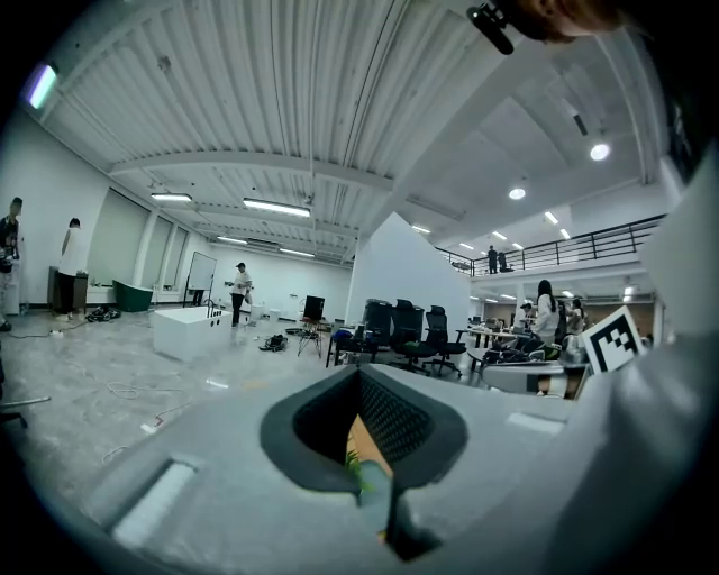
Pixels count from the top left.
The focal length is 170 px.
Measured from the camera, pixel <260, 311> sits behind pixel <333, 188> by 2.99 m.
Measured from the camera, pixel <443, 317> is 3.13 m away.
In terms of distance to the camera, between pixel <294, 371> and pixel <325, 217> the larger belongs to pixel <325, 217>.
